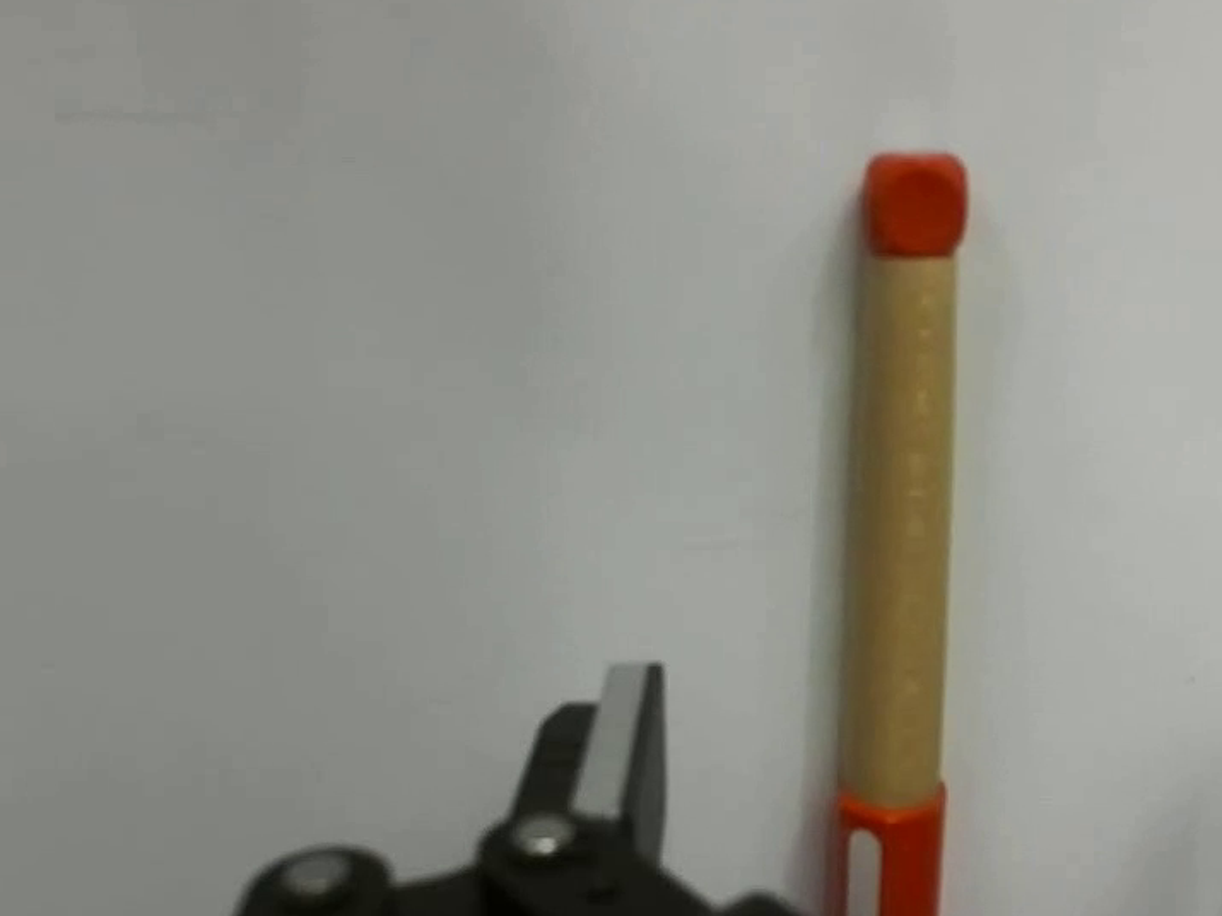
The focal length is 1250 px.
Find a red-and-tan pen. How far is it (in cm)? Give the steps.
Location: (882, 891)
Endpoints: (846, 573), (946, 578)
Span in the image = √((946 − 846)² + (578 − 573)²) = 100 px
True span ≈ 1.3 cm
Distance = focal length × true span / span in the image = 1250 × 1.3 / 100 = 16.2 cm
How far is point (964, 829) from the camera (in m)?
0.189
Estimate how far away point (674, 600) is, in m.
0.175
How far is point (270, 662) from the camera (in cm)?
17.8
